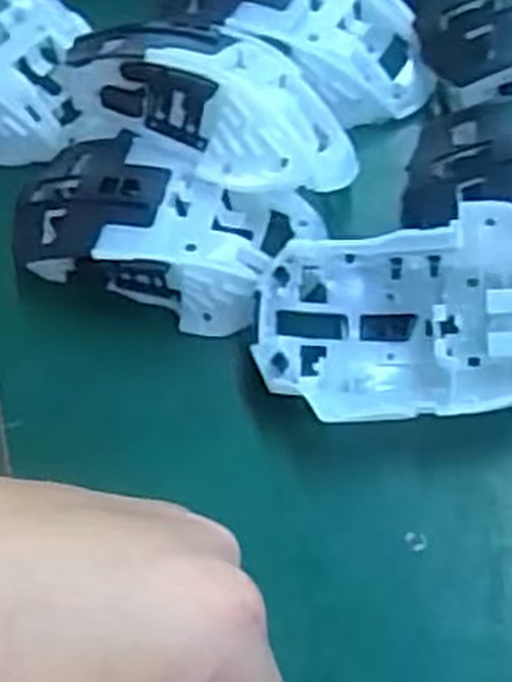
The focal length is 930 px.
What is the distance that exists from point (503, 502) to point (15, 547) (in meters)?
0.176

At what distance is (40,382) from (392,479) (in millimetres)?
149

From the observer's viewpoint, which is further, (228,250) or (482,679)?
(228,250)

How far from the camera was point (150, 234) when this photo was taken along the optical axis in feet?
1.091

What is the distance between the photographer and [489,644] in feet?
0.977

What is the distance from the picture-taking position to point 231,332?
35.0 cm

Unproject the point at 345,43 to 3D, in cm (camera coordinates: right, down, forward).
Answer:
(3.5, -11.6, 37.4)

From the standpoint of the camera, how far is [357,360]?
1.109 ft

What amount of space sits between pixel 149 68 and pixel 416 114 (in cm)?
11.4

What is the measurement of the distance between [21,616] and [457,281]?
0.202m

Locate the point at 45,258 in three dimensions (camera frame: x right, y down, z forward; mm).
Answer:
(-78, -30, 348)

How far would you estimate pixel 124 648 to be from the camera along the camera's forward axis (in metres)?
0.203

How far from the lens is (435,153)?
0.362m

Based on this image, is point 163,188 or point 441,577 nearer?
point 441,577

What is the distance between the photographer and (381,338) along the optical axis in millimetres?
342

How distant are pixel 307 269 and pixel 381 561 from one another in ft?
0.351

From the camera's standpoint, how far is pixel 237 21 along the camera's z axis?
37.4 centimetres

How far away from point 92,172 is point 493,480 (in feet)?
0.607

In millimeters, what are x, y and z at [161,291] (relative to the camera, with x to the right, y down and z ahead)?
(-36, -18, 355)

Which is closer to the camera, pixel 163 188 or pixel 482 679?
pixel 482 679

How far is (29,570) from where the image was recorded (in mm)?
205
